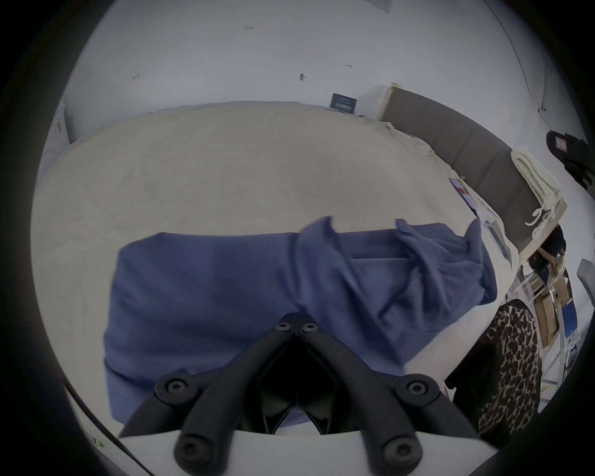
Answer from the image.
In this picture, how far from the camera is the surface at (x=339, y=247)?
About 16.6 centimeters
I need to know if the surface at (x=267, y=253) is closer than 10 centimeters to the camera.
No
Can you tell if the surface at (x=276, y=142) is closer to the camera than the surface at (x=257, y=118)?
Yes
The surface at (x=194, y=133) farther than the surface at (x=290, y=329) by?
About 22.6 centimeters
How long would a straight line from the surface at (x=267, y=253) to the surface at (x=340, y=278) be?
About 7.0 centimeters
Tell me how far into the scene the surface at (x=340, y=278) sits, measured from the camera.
About 15.3 centimeters
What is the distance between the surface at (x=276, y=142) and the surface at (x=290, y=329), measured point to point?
About 34.5 centimeters
